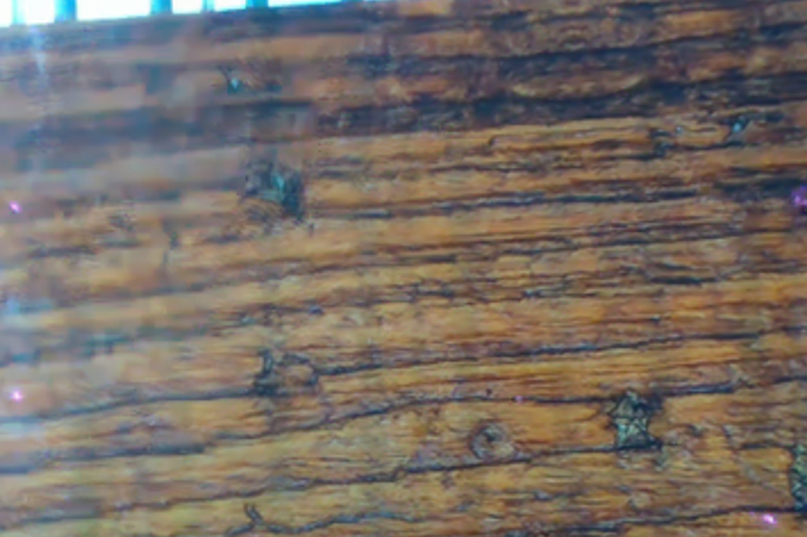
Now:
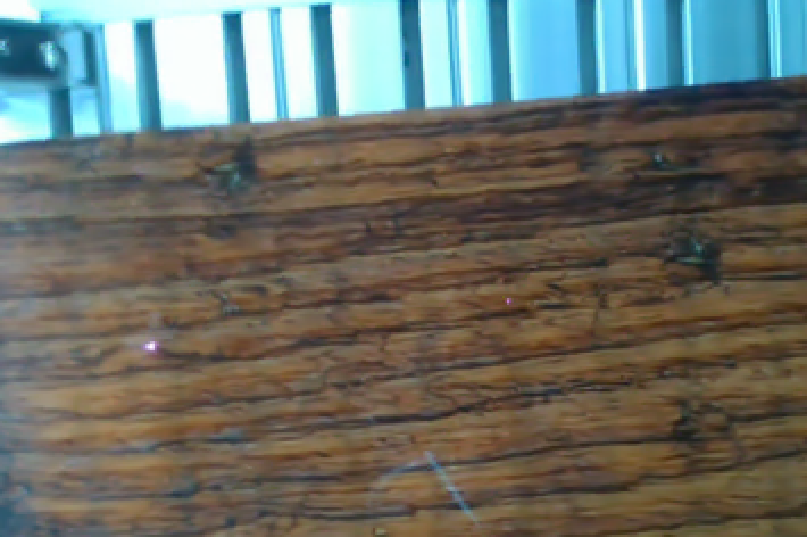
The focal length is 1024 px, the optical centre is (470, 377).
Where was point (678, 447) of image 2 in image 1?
[259, 403]
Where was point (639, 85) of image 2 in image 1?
[214, 3]
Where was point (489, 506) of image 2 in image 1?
[44, 470]
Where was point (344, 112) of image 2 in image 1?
out of view
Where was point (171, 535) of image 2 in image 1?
out of view
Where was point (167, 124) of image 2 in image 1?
out of view
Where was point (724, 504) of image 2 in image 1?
[310, 467]
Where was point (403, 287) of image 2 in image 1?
out of view
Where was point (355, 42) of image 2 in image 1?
out of view
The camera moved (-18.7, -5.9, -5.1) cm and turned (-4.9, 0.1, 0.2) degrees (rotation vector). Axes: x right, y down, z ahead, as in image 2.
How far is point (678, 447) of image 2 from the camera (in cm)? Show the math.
Same point in image 1: (259, 403)
Lens distortion: small
Without the rotation = (259, 403) rotated by (4.9, -0.1, -0.2) degrees = (257, 316)
Shift in x = 257 - 678 = -421 px
Pixels from centre = 257 - 470 = -213 px
Depth = (focal length * move right - pixels from centre * move ahead) / shift = (1024 * (-18.7) - (-213) * (-5.1)) / (-421) = (-19148.8 - 1086.3) / (-421) = -20235.1 / (-421) = 48.1 cm
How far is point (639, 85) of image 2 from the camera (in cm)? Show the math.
Same point in image 1: (214, 3)
Lens distortion: small
Without the rotation = (214, 3) rotated by (4.9, -0.1, -0.2) degrees = (201, -99)
Shift in x = 201 - 639 = -438 px
Pixels from centre = 201 - 470 = -269 px
Depth = (focal length * move right - pixels from centre * move ahead) / shift = (1024 * (-18.7) - (-269) * (-5.1)) / (-438) = (-19148.8 - 1371.9) / (-438) = -20520.7 / (-438) = 46.9 cm
